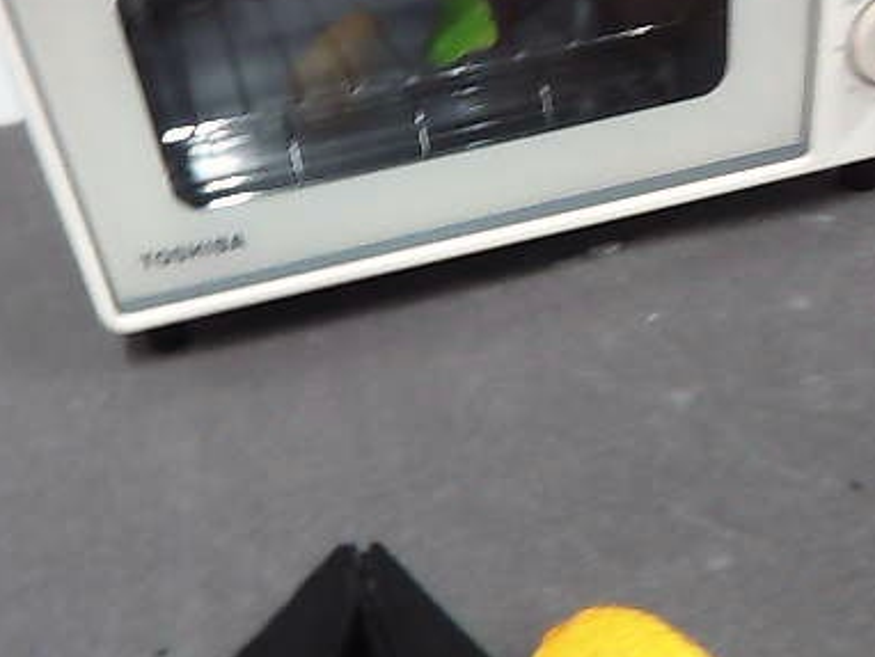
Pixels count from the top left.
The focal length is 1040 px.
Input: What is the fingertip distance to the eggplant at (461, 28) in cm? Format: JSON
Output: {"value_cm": 31.9}
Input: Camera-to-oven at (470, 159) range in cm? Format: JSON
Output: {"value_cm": 41.4}
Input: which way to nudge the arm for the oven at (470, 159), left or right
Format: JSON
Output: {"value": "right"}
